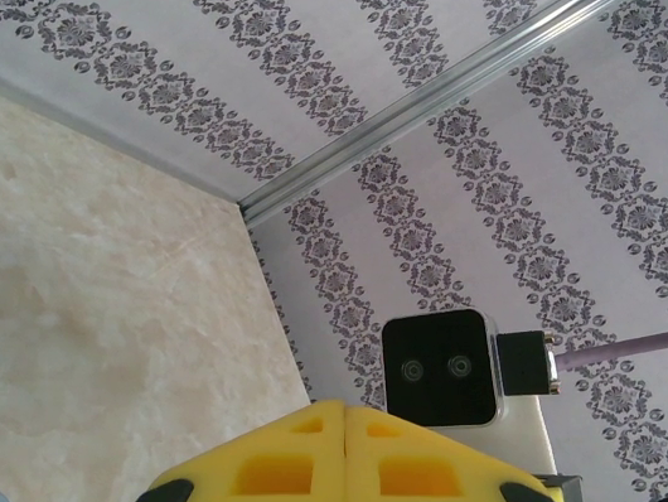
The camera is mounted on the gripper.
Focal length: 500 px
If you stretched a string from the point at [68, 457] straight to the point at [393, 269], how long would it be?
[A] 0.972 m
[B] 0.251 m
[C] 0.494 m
[C] 0.494 m
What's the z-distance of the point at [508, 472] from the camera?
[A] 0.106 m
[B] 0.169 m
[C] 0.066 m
[C] 0.066 m
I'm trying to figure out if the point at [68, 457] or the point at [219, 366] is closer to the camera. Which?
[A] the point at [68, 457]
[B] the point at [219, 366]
[A] the point at [68, 457]
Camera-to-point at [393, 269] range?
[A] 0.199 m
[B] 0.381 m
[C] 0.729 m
[C] 0.729 m
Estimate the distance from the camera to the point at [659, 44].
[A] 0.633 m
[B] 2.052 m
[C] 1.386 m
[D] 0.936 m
[A] 0.633 m
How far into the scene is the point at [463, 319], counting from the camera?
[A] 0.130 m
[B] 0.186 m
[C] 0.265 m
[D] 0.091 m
[B] 0.186 m
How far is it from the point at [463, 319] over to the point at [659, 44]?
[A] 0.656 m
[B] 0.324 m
[A] 0.656 m
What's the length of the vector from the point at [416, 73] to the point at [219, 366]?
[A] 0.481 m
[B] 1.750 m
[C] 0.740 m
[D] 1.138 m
[A] 0.481 m
